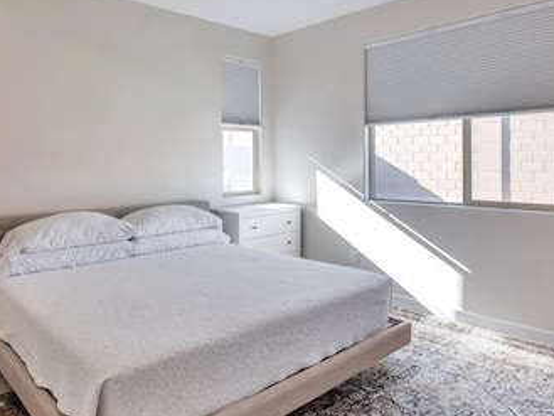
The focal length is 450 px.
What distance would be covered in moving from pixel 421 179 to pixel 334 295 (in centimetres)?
187

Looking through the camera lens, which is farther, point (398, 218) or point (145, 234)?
point (398, 218)

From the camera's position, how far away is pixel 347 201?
4315 millimetres

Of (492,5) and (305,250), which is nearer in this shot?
(492,5)

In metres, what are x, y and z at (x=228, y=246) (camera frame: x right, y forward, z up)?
(-0.39, 3.55, -0.29)

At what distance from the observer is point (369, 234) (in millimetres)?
4170

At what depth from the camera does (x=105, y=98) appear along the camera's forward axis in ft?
11.5

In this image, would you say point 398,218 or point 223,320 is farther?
point 398,218

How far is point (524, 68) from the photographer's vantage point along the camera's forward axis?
125 inches

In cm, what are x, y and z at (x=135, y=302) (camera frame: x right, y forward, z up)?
(-71, 225, -46)

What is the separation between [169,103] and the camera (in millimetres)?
3943

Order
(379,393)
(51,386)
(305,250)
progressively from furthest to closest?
1. (305,250)
2. (379,393)
3. (51,386)

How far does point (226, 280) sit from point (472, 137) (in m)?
2.23

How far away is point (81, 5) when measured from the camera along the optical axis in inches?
129

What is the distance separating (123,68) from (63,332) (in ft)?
7.99

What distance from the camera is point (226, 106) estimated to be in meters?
4.48

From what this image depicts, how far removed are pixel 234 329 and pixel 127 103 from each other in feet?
8.03

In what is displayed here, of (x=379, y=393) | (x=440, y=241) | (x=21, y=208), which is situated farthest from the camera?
(x=440, y=241)

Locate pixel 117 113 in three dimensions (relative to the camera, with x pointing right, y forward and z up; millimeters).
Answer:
(-1337, 3597, 793)

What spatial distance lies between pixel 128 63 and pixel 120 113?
0.44 metres

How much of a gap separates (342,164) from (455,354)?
6.19 ft

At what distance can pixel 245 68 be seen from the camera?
464 cm

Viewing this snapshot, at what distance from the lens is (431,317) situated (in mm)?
3787
